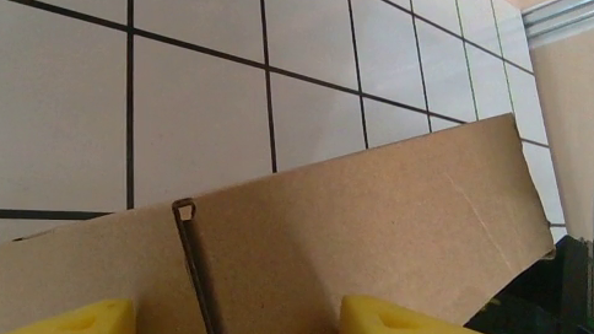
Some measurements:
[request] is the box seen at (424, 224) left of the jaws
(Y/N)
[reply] N
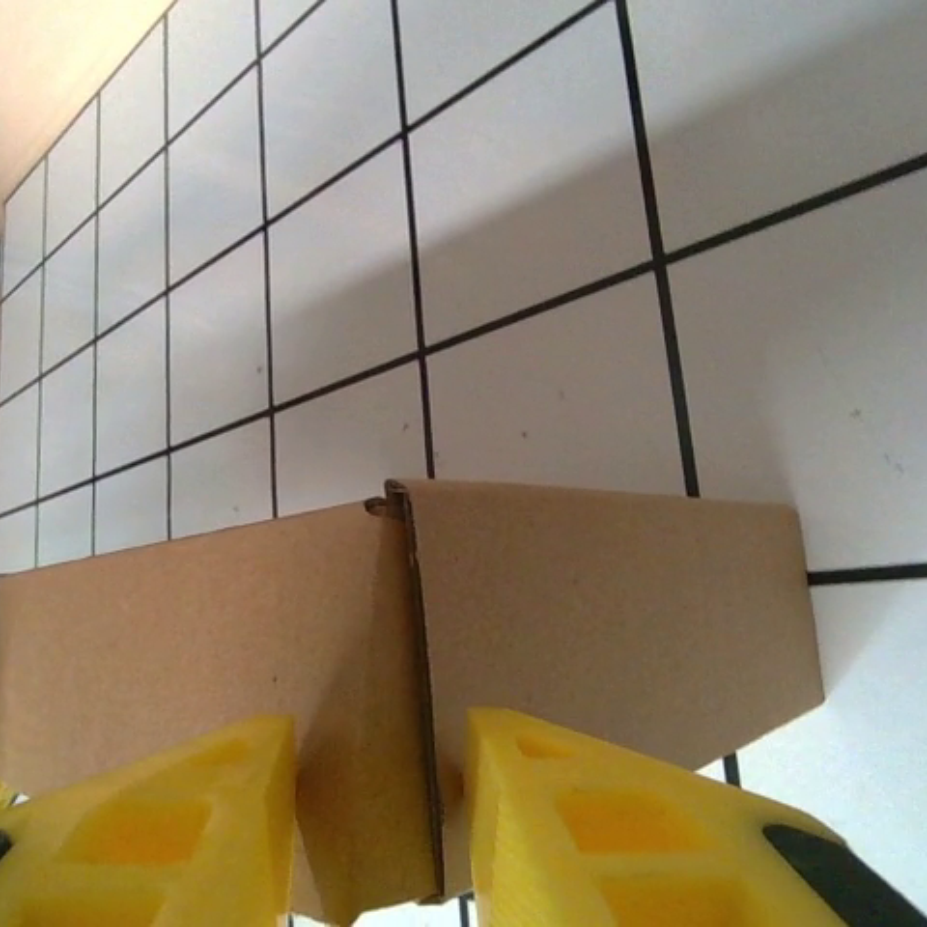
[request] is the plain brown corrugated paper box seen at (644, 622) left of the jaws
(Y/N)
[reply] N
